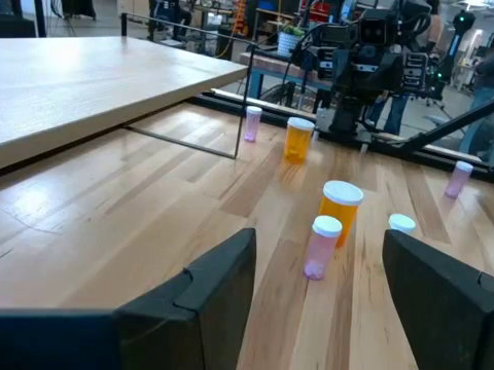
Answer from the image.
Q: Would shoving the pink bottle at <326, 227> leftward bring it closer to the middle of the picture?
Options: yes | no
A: yes
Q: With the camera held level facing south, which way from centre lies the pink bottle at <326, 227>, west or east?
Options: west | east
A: west
